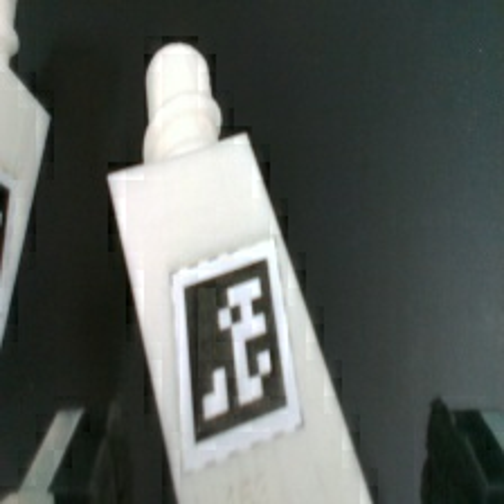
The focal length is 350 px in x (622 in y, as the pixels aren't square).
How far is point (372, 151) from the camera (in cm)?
13.4
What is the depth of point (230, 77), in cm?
14.2
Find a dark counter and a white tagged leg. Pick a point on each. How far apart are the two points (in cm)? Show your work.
Dark counter: at (394, 113), depth ≈ 13.9 cm
White tagged leg: at (226, 271), depth ≈ 8.2 cm
Difference across the image ≈ 6.9 cm
Depth difference = 13.9 − 8.2 = 5.7 cm
Straight-line distance = √(difference across the image² + depth difference²) = √(6.9² + 5.7²) = 8.9 cm
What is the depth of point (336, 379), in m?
0.113
